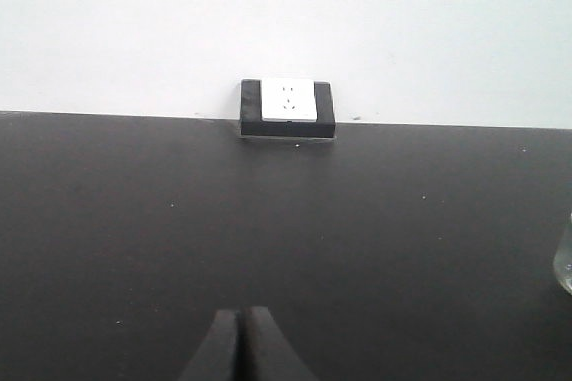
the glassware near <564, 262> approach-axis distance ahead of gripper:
11.2 in
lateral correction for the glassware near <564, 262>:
Right
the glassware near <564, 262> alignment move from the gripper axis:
11.5 in right, 5.0 in down
